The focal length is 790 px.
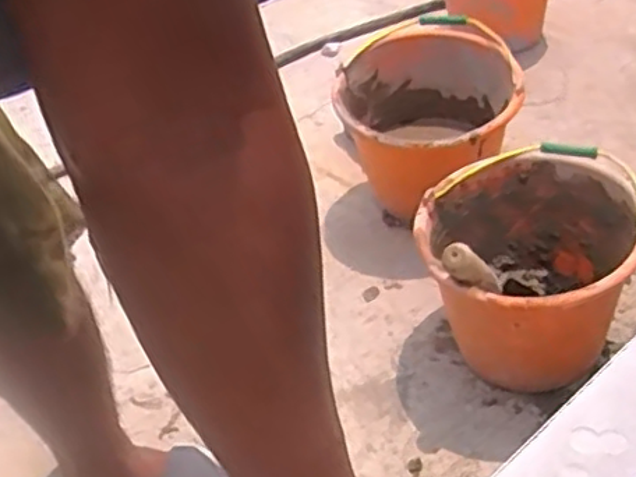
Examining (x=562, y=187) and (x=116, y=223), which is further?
(x=562, y=187)

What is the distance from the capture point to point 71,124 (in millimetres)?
332

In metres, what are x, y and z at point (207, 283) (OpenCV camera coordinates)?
(-0.044, 0.019, 0.342)

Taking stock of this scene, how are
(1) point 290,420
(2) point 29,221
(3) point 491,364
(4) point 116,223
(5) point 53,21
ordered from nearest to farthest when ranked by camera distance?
(5) point 53,21 < (4) point 116,223 < (1) point 290,420 < (2) point 29,221 < (3) point 491,364

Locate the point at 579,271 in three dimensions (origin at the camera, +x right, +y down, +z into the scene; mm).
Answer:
(387, 47, 1118)

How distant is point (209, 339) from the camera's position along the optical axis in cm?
36.0

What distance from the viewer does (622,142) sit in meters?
1.515

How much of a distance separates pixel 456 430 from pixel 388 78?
729mm

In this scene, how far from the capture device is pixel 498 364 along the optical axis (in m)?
1.006

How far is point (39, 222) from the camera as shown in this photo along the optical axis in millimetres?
645

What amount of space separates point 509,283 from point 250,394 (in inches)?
25.92

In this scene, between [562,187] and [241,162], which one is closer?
[241,162]

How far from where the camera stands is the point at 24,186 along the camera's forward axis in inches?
25.06

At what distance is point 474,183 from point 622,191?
0.208m

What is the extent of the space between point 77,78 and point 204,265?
0.275 ft

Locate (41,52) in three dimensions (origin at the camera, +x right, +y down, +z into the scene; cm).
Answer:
(-10.0, -6.8, 32.2)

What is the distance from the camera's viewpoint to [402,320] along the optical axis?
1181 millimetres

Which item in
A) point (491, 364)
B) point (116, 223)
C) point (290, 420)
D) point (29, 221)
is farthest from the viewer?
point (491, 364)

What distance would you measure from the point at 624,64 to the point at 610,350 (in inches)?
34.36

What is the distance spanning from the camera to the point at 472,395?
3.411ft

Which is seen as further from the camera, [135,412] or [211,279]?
[135,412]

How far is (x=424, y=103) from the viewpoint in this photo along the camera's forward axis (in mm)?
1452

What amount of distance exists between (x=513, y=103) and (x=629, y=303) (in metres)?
0.363
